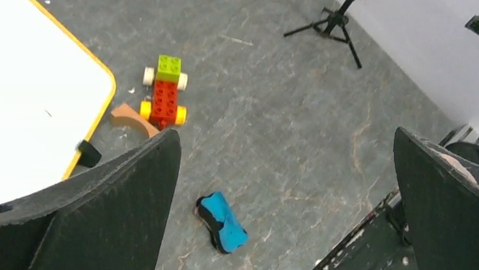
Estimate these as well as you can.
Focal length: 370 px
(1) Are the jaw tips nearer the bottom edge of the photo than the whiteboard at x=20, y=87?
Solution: yes
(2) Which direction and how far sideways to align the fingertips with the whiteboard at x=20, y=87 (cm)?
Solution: left by 27.8 cm
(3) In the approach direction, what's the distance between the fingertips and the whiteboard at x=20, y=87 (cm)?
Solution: ~16.6 cm
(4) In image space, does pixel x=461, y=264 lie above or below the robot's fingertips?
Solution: below
